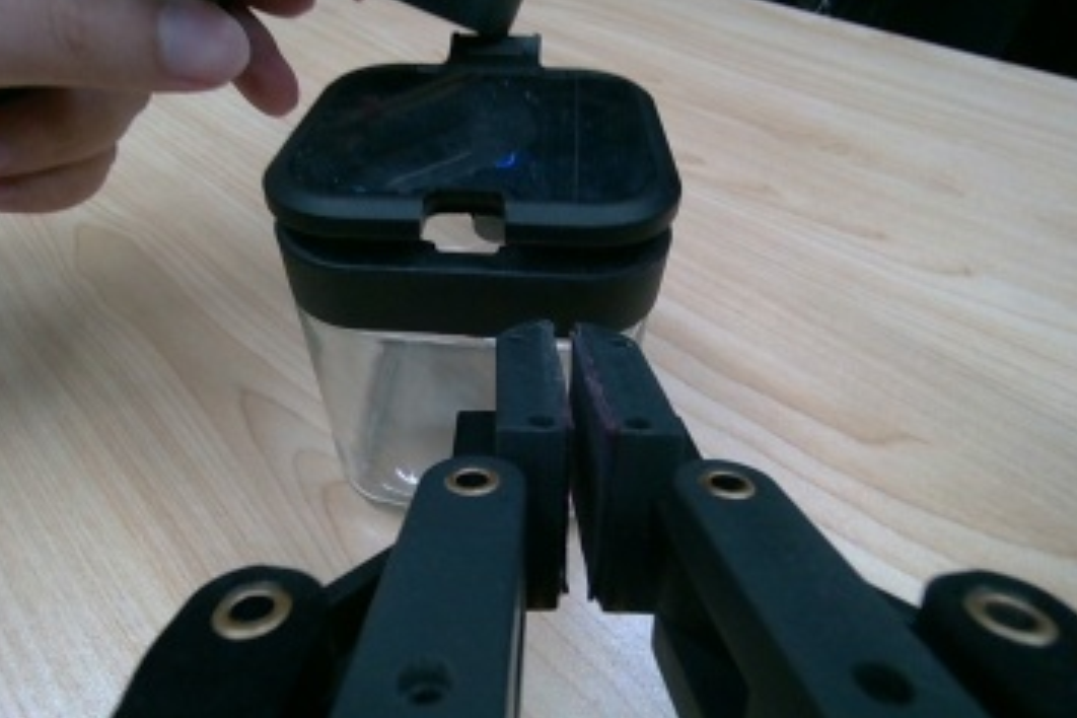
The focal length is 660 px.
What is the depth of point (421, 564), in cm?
6.0
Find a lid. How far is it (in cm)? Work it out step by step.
Position in the image: (491, 135)
Edges: (294, 133), (668, 145)
Apparent size = sqrt((668 - 294)^2 + (145 - 133)^2) = 374 px
Actual size: about 7.4 cm
Distance = focal length * actual size / apparent size = 660 * 7.4 / 374 = 13.1 cm
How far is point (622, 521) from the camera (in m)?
0.08
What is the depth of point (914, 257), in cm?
25.0
